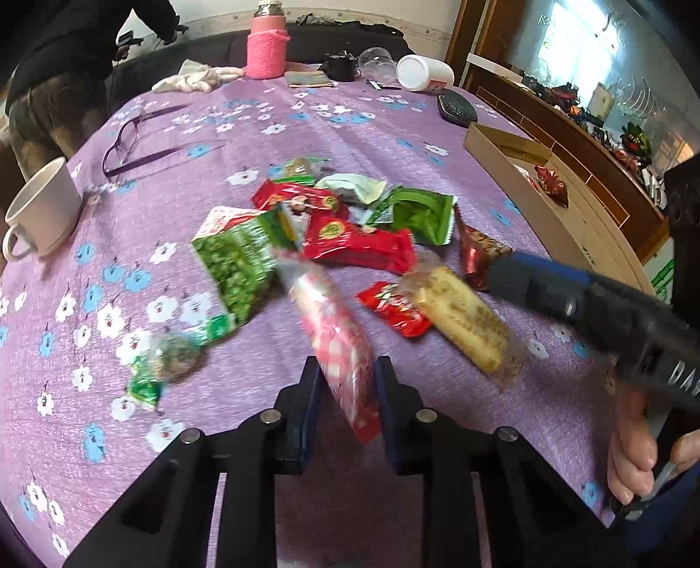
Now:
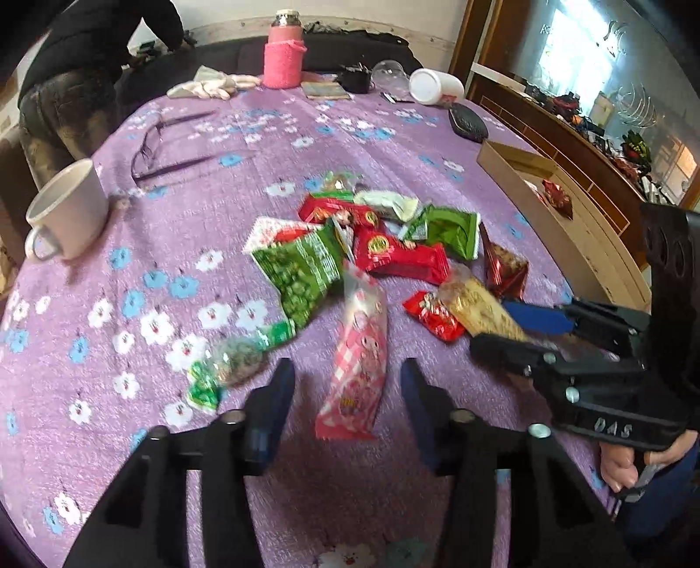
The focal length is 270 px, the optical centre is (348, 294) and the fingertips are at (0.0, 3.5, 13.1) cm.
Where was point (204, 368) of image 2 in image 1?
[143, 363]
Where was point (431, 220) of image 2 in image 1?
[396, 203]
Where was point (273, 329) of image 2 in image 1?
[212, 323]
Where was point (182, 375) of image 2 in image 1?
[128, 370]
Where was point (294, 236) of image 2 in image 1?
[236, 223]
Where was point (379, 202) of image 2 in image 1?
[339, 185]
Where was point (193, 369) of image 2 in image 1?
[135, 364]
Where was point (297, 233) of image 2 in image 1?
[242, 220]
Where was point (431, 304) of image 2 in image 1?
[390, 296]
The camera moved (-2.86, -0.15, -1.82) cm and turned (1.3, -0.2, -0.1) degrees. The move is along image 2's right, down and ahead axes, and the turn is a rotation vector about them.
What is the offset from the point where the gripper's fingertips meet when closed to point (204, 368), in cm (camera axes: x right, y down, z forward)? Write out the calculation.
In image 1: (143, 363)
Lens distortion: too large to triangulate
Depth ~ 12.2 cm
Right of the camera ~ -7.4 cm
Down from the camera ~ 3.9 cm
From the fingertips = (right, down, depth) - fingertips = (-7.4, 3.9, 12.2) - (0.0, 3.5, 13.1) = (-7.4, 0.4, -0.9) cm
Between the fingers? no
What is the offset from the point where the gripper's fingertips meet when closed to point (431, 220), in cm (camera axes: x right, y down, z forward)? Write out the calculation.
In image 1: (396, 203)
Lens distortion: too large to triangulate
Depth ~ 18.9 cm
Right of the camera ~ 6.2 cm
Down from the camera ~ -5.5 cm
From the fingertips = (right, down, depth) - fingertips = (6.2, -5.5, 18.9) - (0.0, 3.5, 13.1) = (6.2, -9.0, 5.8) cm
Between the fingers? no
